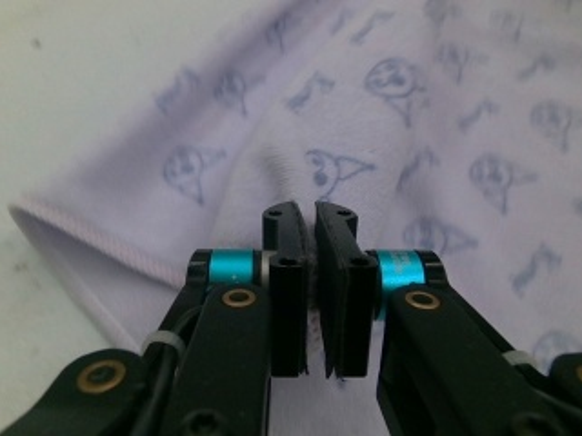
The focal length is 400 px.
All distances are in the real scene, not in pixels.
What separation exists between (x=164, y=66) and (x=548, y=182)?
203 millimetres

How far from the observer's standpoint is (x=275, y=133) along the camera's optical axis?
0.166m

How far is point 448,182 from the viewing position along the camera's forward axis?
0.186 m

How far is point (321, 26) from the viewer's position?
0.234m

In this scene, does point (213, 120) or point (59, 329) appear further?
point (213, 120)

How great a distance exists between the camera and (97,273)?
15.1 centimetres

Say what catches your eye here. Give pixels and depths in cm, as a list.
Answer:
- cloth (473, 109): 21.2 cm

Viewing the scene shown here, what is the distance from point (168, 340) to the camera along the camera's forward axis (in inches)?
2.56

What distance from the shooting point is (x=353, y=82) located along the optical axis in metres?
0.184

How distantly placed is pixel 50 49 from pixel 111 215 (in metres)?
0.123

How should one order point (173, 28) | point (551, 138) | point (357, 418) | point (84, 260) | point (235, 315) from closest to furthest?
point (235, 315) → point (357, 418) → point (84, 260) → point (551, 138) → point (173, 28)

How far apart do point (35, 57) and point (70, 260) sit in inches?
5.29

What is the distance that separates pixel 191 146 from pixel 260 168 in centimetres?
4.7

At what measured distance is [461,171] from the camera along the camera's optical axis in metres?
0.190

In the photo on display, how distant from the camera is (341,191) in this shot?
0.503 ft

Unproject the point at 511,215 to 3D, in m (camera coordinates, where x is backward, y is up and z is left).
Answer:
(-0.180, 0.001, -0.097)

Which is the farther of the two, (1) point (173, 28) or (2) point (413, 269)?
(1) point (173, 28)

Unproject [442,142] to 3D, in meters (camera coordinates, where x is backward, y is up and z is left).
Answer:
(-0.199, 0.037, -0.074)
